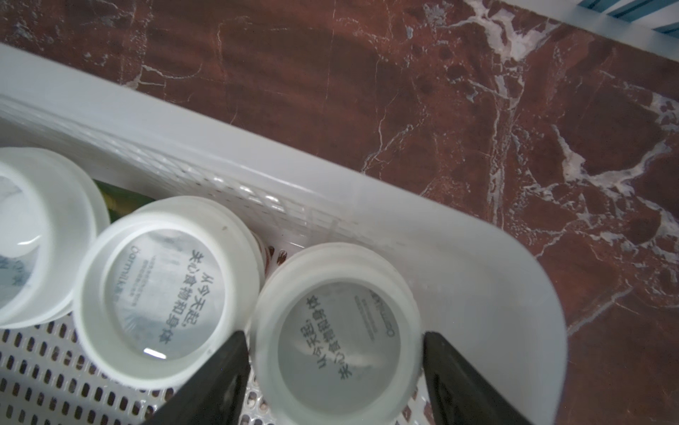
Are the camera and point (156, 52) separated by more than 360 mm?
No.
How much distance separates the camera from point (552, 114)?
181 mm.
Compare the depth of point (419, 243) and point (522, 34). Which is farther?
Point (522, 34).
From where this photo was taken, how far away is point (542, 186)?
180 mm.
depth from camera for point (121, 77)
180 mm.
